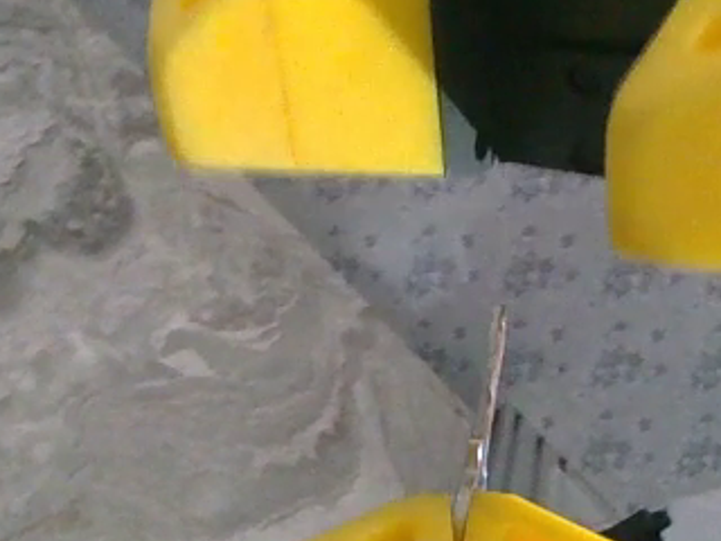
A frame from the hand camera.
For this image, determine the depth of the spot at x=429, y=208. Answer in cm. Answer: 76.9 cm.
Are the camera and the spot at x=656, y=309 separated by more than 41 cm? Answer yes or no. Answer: Yes.
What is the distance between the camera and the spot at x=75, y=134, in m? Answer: 0.597 m.
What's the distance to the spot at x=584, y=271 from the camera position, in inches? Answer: 29.6 in.
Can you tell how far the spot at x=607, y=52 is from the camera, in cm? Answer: 14.9 cm.
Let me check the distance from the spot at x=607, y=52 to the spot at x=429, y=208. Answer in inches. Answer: 24.4 in.
